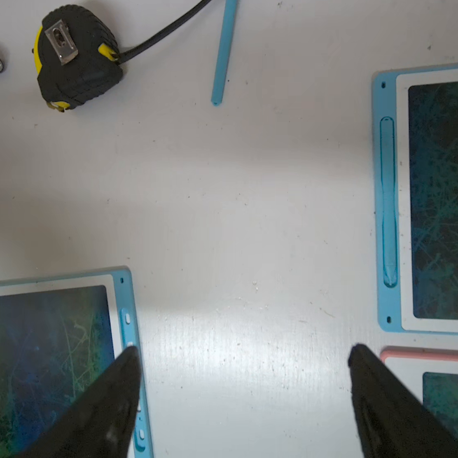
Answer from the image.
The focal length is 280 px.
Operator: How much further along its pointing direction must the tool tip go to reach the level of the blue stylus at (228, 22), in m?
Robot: 0.224 m
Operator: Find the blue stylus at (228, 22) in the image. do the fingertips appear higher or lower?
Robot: lower
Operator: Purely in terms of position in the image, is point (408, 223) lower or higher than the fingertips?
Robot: higher
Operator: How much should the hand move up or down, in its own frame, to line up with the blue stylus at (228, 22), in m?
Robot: 0.115 m up
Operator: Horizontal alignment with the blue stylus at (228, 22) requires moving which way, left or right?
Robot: left
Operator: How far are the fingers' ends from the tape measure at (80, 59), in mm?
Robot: 261 mm
